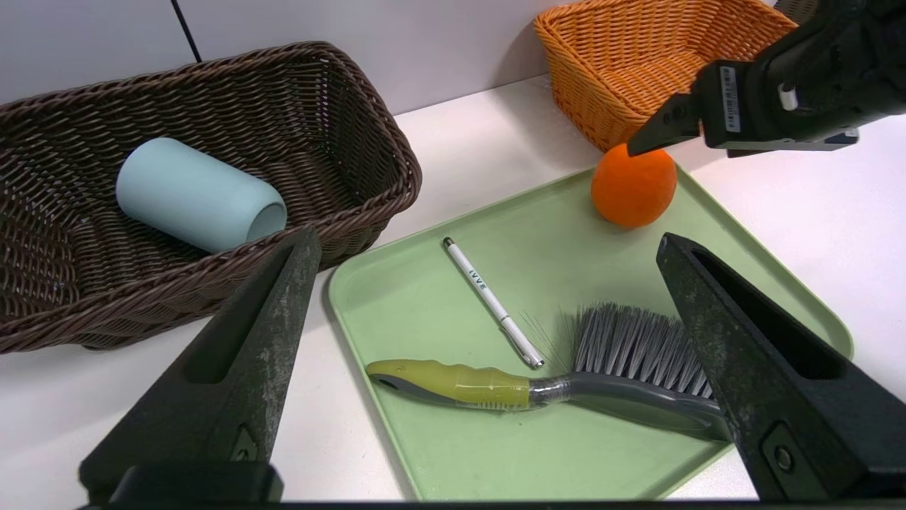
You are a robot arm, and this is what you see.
Which horizontal direction in the frame leads the brown basket seen at [278, 108] to the white pen seen at [524, 346]?
Options: right | left
right
As the camera sees it, how much left or right, up or down, and forward or back does the yellow-green handle seen at [457, 384] need to travel to get to the white pen seen at [524, 346]?
Options: left 5 cm, then up 2 cm, then forward 4 cm | right 5 cm, then up 2 cm, then forward 4 cm
right 5 cm, then up 2 cm, then forward 4 cm
With the tray seen at [558, 261] as the goal, is the required motion of the brown basket seen at [278, 108] to the left or to the right in the image?
Options: left | right
right
